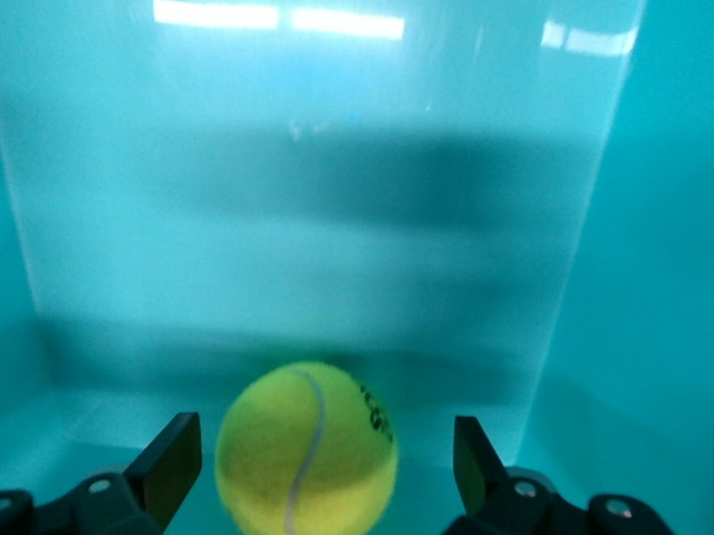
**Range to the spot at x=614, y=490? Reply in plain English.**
Roughly 14.3 centimeters.

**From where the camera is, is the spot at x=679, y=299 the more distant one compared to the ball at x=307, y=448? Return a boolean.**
false

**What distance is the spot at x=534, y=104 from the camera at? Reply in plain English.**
Maybe 14.7 centimeters.

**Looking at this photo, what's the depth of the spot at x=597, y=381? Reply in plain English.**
Depth: 15.1 centimeters.

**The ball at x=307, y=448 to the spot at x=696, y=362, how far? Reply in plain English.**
Roughly 11.6 centimeters.

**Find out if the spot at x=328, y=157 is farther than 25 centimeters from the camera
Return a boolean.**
false

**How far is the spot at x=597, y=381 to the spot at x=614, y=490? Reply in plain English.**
3.5 centimeters or so.

